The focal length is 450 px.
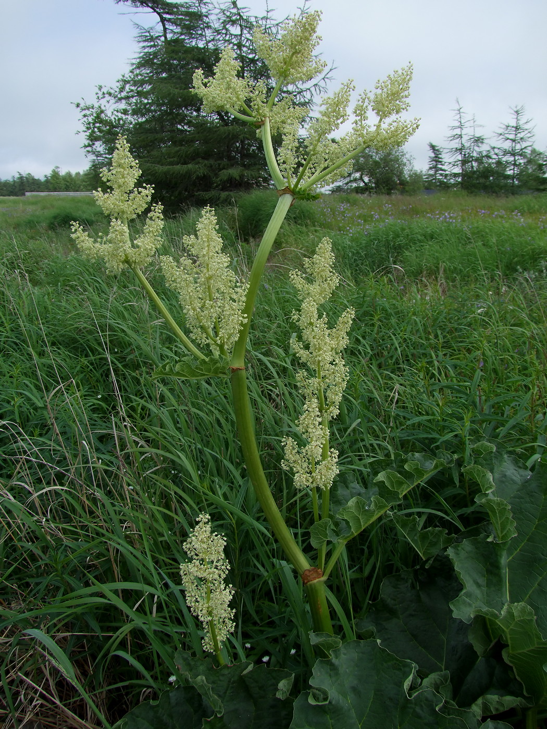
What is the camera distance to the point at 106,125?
62.1ft

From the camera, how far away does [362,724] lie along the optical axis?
3.61ft

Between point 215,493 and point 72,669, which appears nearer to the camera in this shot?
point 72,669

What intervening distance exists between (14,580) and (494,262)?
6.21 metres

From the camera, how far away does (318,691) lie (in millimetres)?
1093

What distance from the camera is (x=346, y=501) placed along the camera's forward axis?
1619mm

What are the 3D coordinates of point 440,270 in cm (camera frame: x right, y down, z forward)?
(184, -104, 494)

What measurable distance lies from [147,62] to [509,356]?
1920 centimetres

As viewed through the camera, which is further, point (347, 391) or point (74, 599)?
point (347, 391)

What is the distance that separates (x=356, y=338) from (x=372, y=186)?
95.7 ft

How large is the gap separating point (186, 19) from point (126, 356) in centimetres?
1831

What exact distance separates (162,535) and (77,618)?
48cm

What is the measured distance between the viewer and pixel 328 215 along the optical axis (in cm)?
1167

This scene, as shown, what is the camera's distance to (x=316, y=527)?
1279 mm

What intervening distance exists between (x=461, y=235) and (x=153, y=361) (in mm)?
6427

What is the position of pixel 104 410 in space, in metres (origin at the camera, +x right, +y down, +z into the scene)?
(-1.23, 0.34, 3.26)

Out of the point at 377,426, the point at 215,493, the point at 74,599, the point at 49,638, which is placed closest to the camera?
the point at 49,638

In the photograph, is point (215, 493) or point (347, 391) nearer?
point (215, 493)

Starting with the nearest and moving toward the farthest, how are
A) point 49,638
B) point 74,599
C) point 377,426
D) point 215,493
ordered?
point 49,638 < point 74,599 < point 215,493 < point 377,426

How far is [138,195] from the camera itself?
1.37 meters

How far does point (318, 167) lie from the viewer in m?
1.46

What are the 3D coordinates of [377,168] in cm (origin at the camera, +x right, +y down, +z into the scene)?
(703, -1320, 3017)

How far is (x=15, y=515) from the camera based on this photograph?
2.27 m
